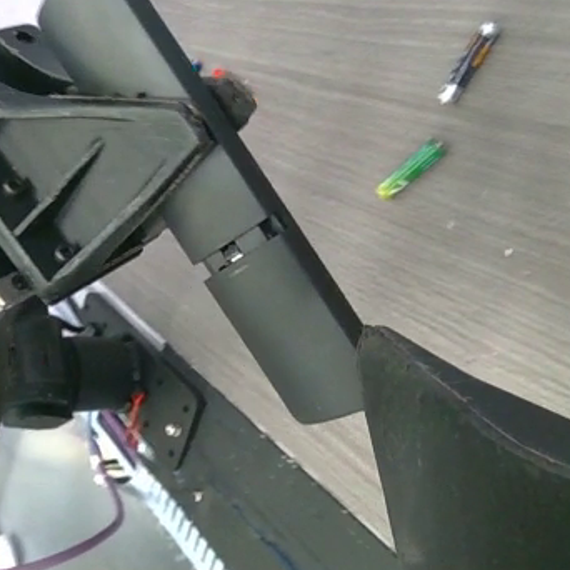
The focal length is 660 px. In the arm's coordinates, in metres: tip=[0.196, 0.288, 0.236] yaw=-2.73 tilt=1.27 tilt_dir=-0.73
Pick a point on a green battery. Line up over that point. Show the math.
Green battery: pixel (430, 150)
Where the gripper would land: (338, 344)
Error right in the image ≈ -0.069 m, after correcting for the viewing angle (in raw pixels, the point is right of the landing spot)
Error up in the image ≈ 0.110 m
Image right, in the arm's axes = (cos(yaw), sin(yaw)) = (cos(-2.73), sin(-2.73)) = (-0.916, -0.400)
Image up, in the arm's axes = (-sin(yaw), cos(yaw)) = (0.400, -0.916)
Move = error right × image right + error up × image up = -0.069 × (-0.916, -0.400) + 0.110 × (0.400, -0.916) = (0.107, -0.073) m
New position = tip + move = (0.196, 0.288) + (0.107, -0.073) = (0.303, 0.215) m
Distance to move = √(0.107² + (-0.073)²) = 0.130 m
Already lined up (within 0.02 m)? 0.130 ≥ 0.02, so no
